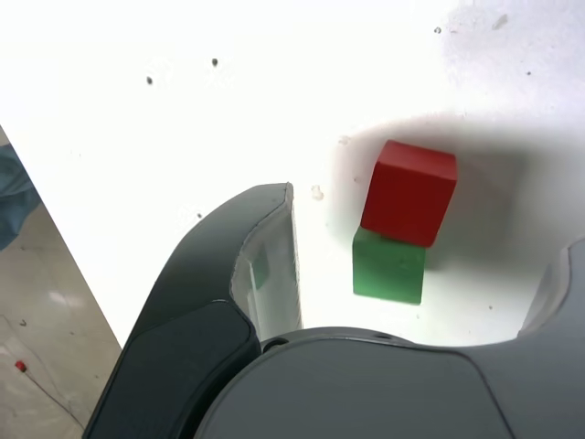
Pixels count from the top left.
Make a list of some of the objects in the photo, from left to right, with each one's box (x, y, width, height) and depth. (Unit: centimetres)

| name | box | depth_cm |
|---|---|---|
| green cube | [353, 228, 73, 77] | 20.5 |
| small red object | [361, 141, 96, 107] | 17.9 |

